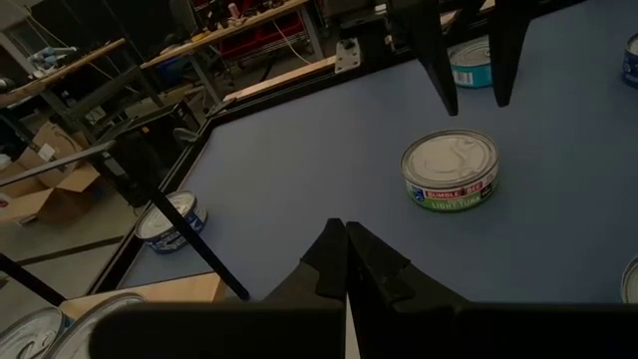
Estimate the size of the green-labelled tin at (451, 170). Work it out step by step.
Actual size ≈ 8.2 cm
Edges: (402, 170), (497, 170)
Size in the image = 497 − 402 = 95 px
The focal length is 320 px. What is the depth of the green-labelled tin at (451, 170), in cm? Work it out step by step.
Depth = focal length × actual size ÷ size in the image = 320 × 8.2 ÷ 95 = 27.6 cm
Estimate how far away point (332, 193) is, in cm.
37.5
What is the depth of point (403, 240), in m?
0.29
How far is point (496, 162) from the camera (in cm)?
28.3
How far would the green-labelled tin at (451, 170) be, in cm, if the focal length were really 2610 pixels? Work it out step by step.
Depth = focal length × actual size ÷ size in the image = 2610 × 8.2 ÷ 95 = 225.3 cm
